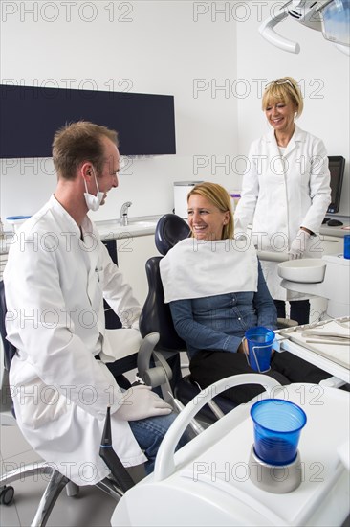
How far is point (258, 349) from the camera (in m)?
1.17
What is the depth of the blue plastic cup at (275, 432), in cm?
65.6
